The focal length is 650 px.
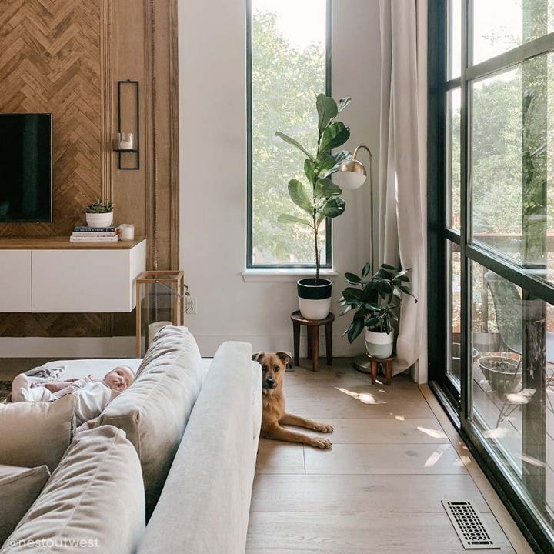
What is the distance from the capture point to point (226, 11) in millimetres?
4332

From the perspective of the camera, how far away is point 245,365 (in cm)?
220

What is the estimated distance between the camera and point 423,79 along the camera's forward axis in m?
3.85

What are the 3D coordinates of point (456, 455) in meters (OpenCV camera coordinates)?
(0.82, 0.82, 2.96)

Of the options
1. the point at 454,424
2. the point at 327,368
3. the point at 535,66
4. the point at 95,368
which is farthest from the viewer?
the point at 327,368

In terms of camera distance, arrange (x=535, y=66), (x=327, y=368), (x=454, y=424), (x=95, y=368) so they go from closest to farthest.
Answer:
(x=535, y=66)
(x=95, y=368)
(x=454, y=424)
(x=327, y=368)

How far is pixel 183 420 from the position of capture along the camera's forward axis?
67.7 inches

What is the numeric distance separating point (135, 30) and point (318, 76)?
126cm

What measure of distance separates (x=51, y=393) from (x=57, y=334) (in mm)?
2331

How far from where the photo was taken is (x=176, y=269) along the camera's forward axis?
14.8ft

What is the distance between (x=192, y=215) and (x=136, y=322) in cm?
83

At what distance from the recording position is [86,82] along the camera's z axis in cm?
435

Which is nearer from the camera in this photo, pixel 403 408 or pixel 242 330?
pixel 403 408

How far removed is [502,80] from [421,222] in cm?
132

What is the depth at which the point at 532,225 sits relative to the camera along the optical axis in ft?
7.53

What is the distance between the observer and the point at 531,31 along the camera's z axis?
7.48ft

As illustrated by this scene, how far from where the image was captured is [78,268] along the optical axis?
402 cm

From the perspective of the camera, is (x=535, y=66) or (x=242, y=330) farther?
(x=242, y=330)

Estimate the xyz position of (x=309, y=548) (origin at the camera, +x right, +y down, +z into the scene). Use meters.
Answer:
(0.11, 0.93, 2.22)

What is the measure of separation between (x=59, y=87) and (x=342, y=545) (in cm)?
348

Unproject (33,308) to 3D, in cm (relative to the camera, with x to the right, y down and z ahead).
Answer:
(-151, 19, 404)

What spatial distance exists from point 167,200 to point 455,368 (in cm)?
219

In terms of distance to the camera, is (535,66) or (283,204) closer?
(535,66)
